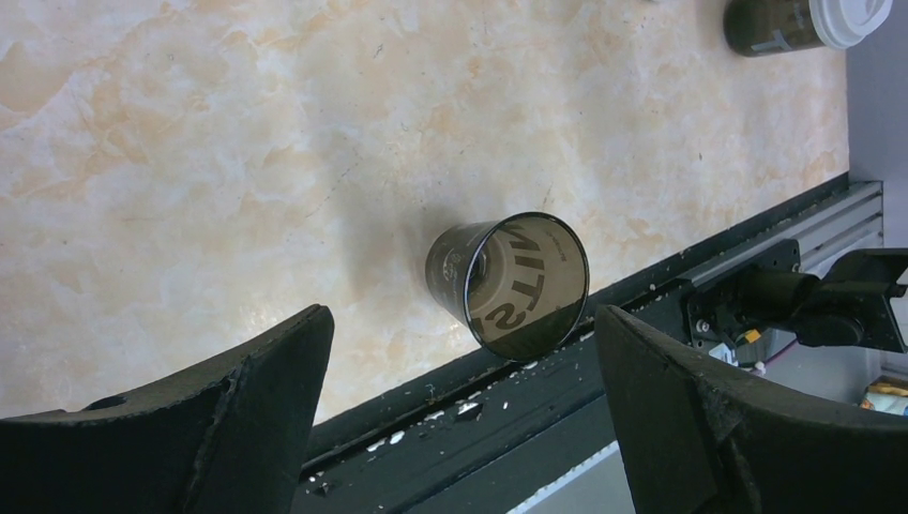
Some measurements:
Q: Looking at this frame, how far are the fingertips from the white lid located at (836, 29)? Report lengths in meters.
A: The fingertips are 0.437 m from the white lid located at (836, 29).
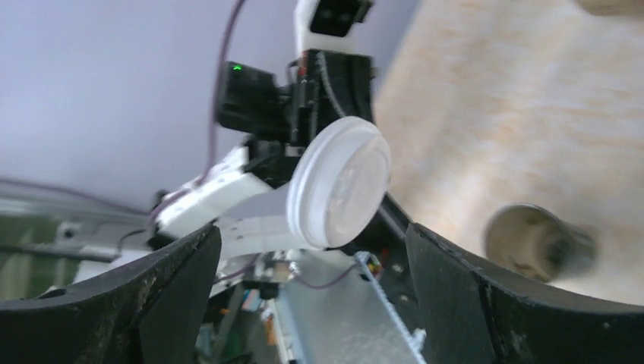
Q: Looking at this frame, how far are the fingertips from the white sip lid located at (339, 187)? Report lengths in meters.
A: The fingertips are 0.043 m from the white sip lid located at (339, 187).
